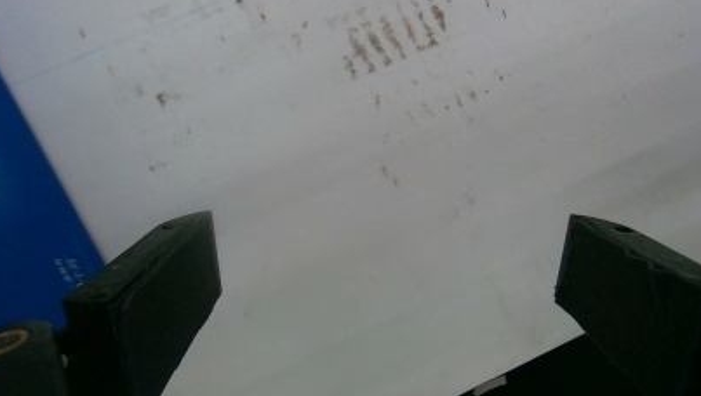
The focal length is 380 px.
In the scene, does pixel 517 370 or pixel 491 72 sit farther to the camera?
pixel 517 370

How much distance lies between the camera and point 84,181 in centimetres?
22.6

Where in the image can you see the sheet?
[371,254]

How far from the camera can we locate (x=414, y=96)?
0.797 feet

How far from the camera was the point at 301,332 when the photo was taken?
243mm

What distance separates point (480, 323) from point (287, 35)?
227mm

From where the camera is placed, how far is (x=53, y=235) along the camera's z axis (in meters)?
0.199

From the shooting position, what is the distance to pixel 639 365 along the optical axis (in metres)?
0.071

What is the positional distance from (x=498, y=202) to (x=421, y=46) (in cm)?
11.4

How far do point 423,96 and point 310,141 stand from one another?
0.078 m

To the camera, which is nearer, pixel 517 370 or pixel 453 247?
pixel 453 247

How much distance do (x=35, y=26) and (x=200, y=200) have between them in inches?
5.45

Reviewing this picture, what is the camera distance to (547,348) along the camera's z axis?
0.262 meters

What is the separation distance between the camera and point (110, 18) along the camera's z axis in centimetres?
22.3

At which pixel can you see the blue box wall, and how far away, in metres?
(23, 228), 0.183 metres

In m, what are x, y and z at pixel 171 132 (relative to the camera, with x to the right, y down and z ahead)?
(-0.109, -0.040, 0.230)

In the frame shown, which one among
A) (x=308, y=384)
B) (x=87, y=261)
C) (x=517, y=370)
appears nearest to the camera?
(x=87, y=261)

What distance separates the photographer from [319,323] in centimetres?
24.4

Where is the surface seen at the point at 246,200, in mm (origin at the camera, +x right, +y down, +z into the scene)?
(-65, 2, 236)
